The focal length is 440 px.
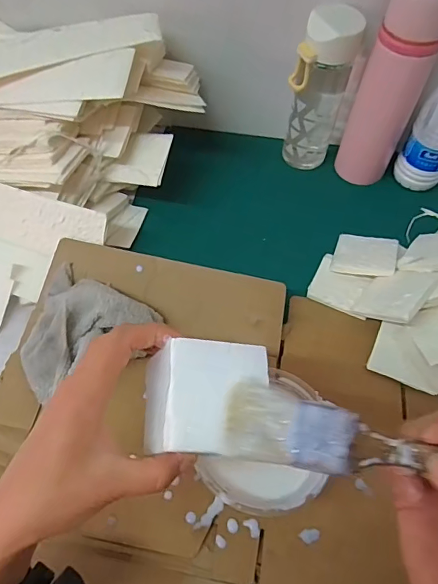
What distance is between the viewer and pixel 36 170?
48.7 cm

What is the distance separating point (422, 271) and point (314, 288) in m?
0.113

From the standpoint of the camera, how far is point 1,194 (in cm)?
49.9

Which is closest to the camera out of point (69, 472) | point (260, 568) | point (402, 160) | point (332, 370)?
point (69, 472)

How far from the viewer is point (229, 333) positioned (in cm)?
47.1

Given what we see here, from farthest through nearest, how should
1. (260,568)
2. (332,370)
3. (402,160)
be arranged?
1. (402,160)
2. (332,370)
3. (260,568)

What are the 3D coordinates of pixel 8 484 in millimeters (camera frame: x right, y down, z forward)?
(-117, 108, 246)

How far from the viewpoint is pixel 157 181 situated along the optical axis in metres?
0.501

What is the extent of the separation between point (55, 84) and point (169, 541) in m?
0.448

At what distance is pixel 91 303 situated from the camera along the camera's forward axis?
431mm

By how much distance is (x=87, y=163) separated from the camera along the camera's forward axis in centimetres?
50.2

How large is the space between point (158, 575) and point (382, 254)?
386 mm

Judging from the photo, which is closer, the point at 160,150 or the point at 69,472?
the point at 69,472

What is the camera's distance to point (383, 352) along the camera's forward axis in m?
0.456

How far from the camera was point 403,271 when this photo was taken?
1.565 ft

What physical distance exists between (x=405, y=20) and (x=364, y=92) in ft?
0.288

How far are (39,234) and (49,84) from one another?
159 millimetres

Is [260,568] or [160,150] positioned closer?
[260,568]

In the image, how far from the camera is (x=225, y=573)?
354 millimetres

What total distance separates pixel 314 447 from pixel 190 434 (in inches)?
2.76

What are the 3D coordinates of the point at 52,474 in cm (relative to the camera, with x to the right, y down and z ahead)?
(-9.0, 9.9, 24.0)

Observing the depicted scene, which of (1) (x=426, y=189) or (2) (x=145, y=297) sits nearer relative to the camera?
(2) (x=145, y=297)

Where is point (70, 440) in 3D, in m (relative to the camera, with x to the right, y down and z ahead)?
(-0.083, 0.083, 0.246)
